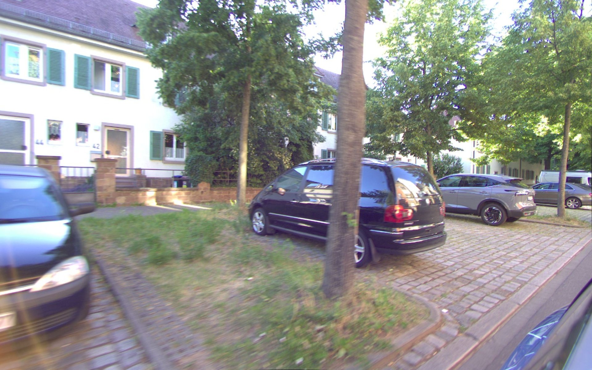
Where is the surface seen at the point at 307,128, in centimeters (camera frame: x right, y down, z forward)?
(69, -234, 1399)

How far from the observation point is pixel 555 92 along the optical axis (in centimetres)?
971

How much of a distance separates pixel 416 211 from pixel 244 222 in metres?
4.22

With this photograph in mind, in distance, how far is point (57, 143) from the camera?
1239cm

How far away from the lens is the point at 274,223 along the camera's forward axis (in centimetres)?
698

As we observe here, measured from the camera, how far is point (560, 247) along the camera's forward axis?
6803mm

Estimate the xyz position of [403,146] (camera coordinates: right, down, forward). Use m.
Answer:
(5.53, -1.67, 15.19)

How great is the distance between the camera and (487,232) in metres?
8.13

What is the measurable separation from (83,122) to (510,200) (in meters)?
16.3

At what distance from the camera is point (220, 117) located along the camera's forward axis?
518 inches

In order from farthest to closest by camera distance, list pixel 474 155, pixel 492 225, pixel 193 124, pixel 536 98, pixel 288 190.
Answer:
pixel 474 155, pixel 193 124, pixel 536 98, pixel 492 225, pixel 288 190

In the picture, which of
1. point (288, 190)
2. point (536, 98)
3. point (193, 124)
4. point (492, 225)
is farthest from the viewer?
point (193, 124)

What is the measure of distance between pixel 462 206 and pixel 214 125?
434 inches

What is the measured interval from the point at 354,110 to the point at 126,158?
545 inches

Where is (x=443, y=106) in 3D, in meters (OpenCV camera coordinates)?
(7.13, -3.38, 14.36)

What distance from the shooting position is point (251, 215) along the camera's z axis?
7575 mm

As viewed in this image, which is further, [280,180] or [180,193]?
[180,193]

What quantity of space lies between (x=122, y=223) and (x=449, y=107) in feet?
45.2

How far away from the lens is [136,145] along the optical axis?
1419cm

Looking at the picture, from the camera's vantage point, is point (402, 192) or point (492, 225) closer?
point (402, 192)

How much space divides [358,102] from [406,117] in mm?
15216

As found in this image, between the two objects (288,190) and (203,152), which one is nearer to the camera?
(288,190)

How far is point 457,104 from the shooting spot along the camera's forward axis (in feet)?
50.3
